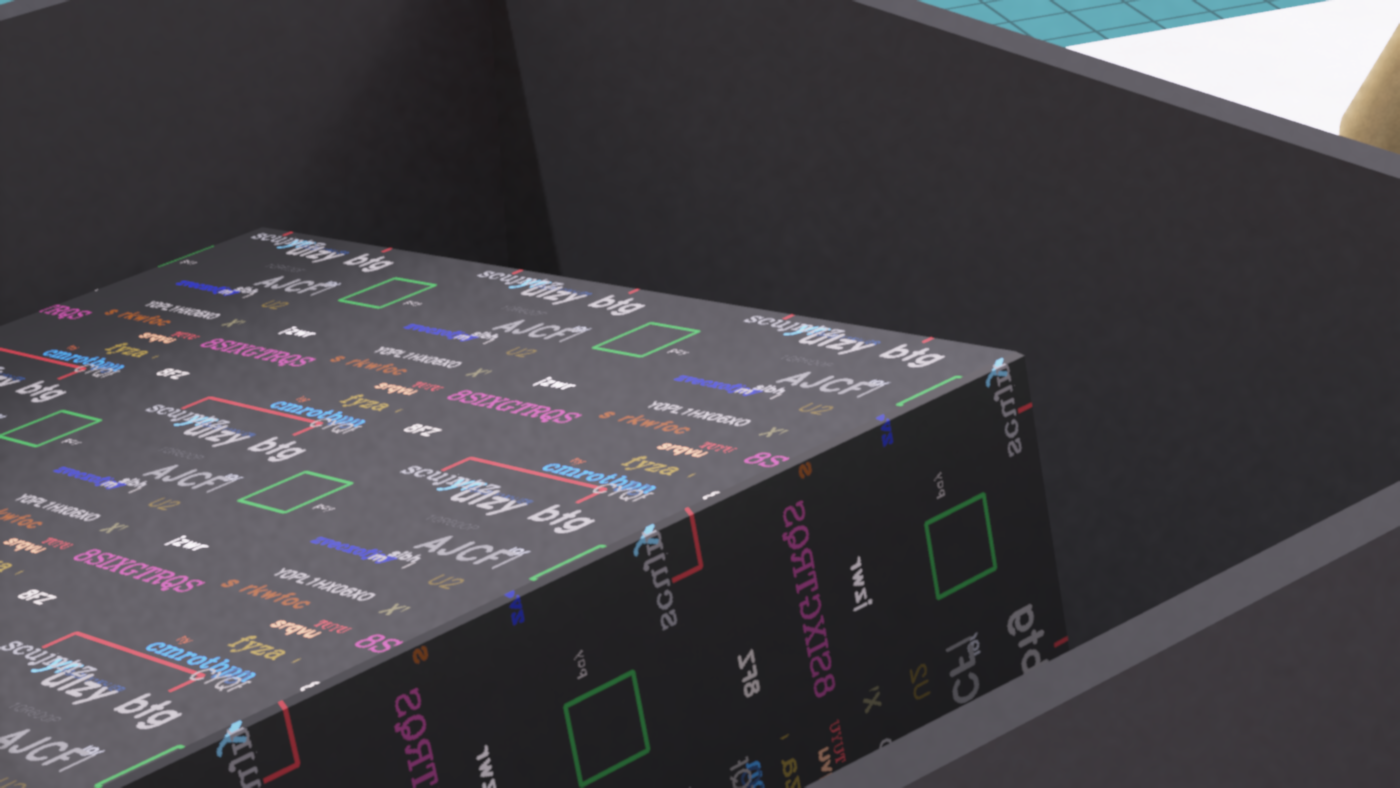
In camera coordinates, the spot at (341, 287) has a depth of 59.9 centimeters.
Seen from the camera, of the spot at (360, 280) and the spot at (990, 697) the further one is the spot at (360, 280).
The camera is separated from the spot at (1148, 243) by 58.5 centimeters.
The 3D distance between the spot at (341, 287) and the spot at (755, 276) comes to 9.8 centimeters.
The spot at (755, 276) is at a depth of 66.7 centimeters.
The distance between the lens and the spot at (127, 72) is 65.1 centimeters.
